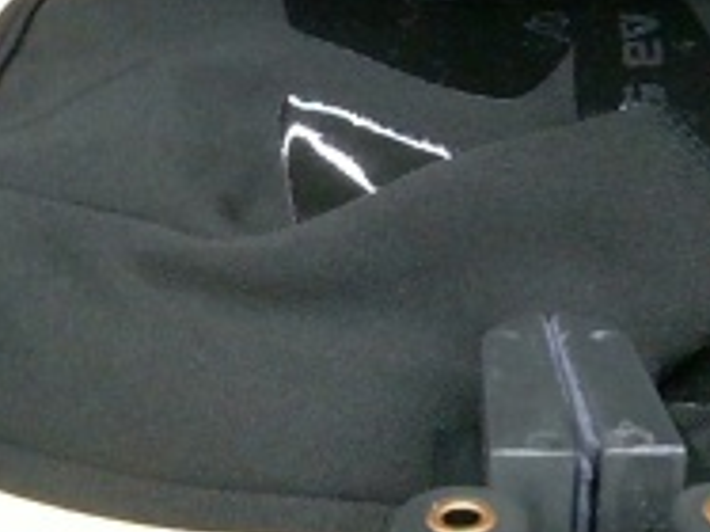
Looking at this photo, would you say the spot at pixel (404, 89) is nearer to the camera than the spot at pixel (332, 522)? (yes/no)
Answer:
No
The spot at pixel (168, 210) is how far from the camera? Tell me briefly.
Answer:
5.0 inches or so.
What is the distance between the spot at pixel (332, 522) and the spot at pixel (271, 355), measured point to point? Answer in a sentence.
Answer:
That's roughly 0.9 inches.
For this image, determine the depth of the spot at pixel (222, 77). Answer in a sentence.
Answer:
I'd estimate 5.5 inches.
